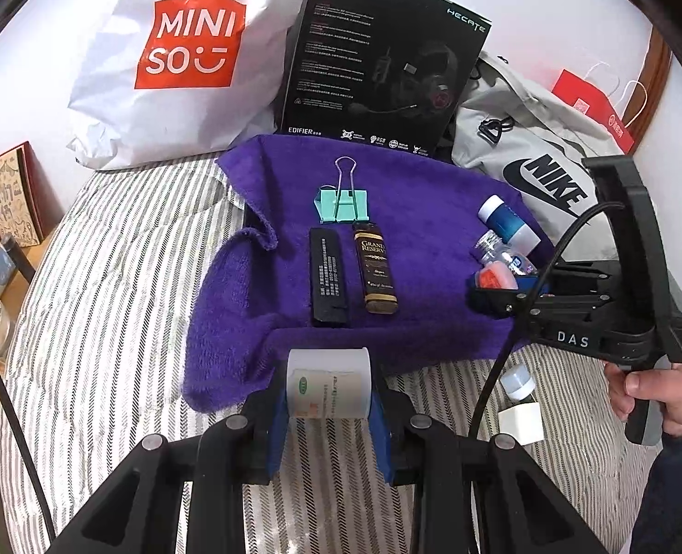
For this image, determine the depth of the spot at pixel 325,161.
A: 23.6 inches
B: 15.5 inches
C: 10.2 inches
C
Using depth, how far is the spot at pixel 249,285 from the spot at pixel 352,473?
A: 2.4 inches
B: 4.4 inches
B
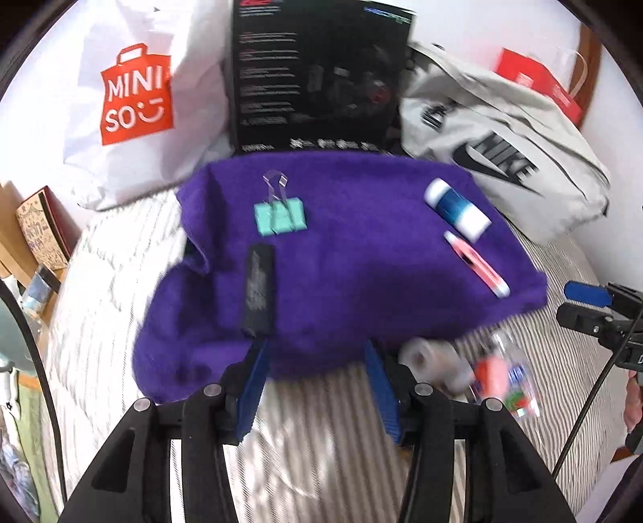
For this image, determine the depth of the spot at pixel 358,149.
A: 12.5 inches
B: 4.2 inches
C: 7.2 inches
A
Using depth, how far is the spot at pixel 494,265 from the spot at pixel 285,466?
A: 2.7 inches
B: 10.8 inches
C: 1.3 inches
D: 5.4 inches
B
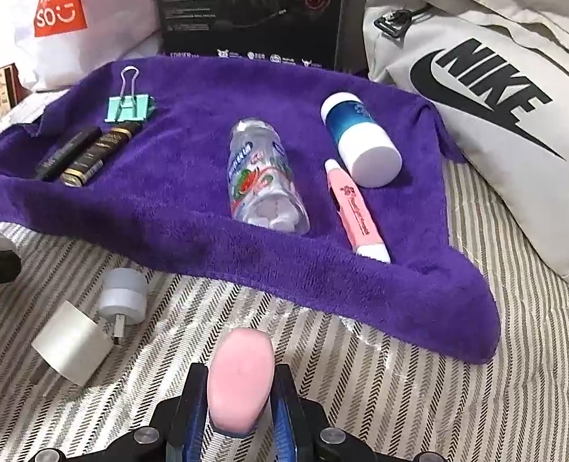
For this image, determine the depth of the spot at pixel 494,332.
A: 5.5 inches
B: 10.9 inches
A
Using depth, how far is the spot at pixel 409,260 from the spot at pixel 119,73?
A: 8.1 inches
B: 35.0 inches
C: 13.2 inches
D: 21.5 inches
C
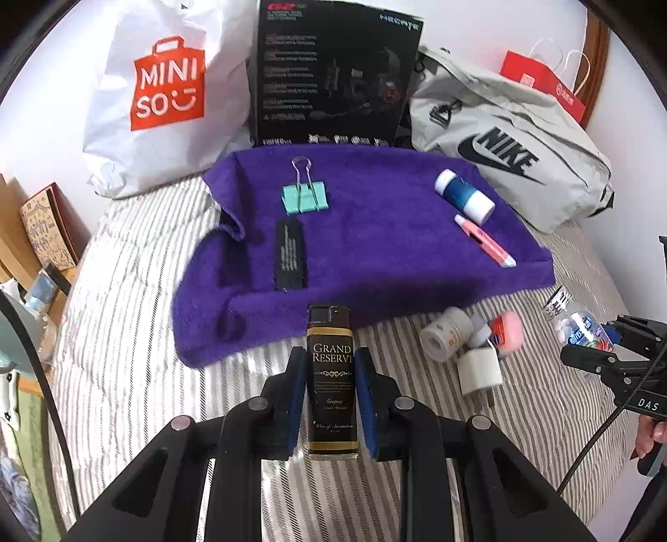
For this image, determine the depth of the spot at pixel 405,296.
A: 2.5 inches
B: 6.7 inches
C: 4.1 inches
D: 10.9 inches
B
Using depth, how far is the spot at pixel 407,330 from the spot at pixel 201,120?
A: 22.1 inches
B: 11.6 inches
B
